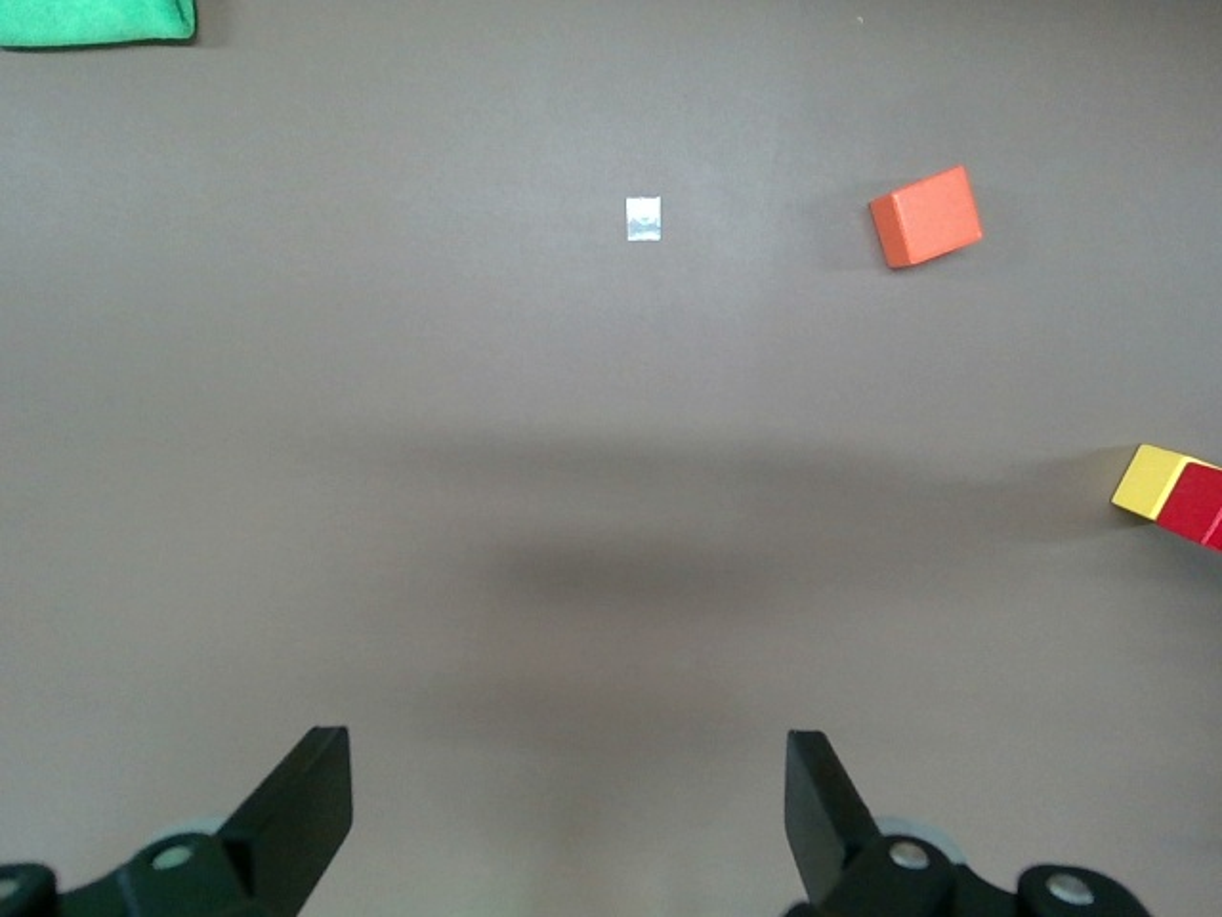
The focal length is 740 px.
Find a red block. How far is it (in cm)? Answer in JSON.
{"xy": [1190, 514], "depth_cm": 49.4}
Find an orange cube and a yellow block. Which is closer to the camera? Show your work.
Orange cube: at (927, 218), depth ≈ 48.3 cm
Yellow block: at (1152, 476), depth ≈ 53.6 cm
Compare the depths: 48.3 < 53.6
Answer: orange cube
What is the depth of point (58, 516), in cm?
59.5
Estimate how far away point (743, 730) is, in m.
0.62
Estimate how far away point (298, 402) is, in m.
0.57
